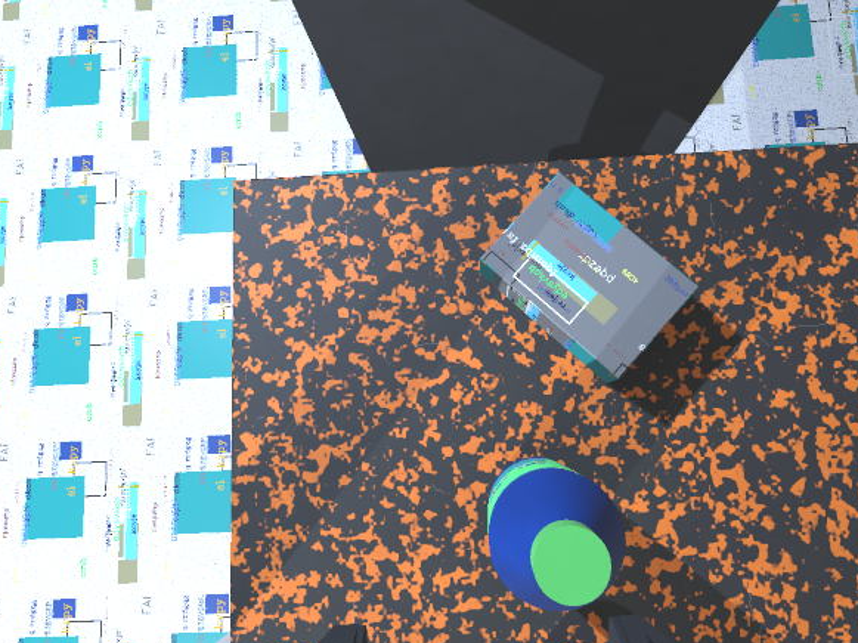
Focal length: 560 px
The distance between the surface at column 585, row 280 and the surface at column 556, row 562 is 7 inches.
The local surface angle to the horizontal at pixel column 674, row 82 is 90 deg.
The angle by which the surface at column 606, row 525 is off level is 58 deg.
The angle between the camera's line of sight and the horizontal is 78 deg.
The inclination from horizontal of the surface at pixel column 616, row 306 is 0 deg.
